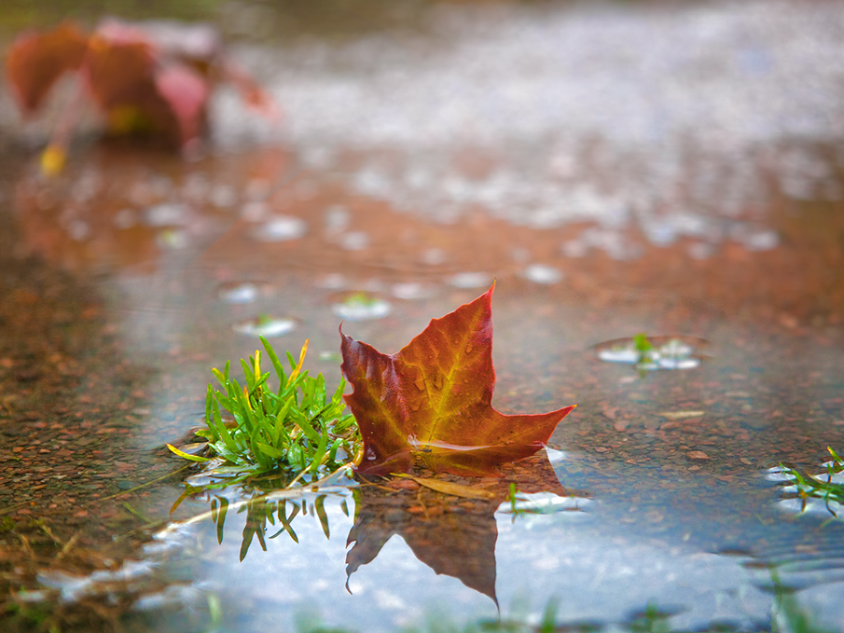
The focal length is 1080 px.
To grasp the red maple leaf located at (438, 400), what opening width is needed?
approximately 0.082 meters
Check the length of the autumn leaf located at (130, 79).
approximately 0.214 meters
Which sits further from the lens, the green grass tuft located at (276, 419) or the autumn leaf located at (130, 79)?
the autumn leaf
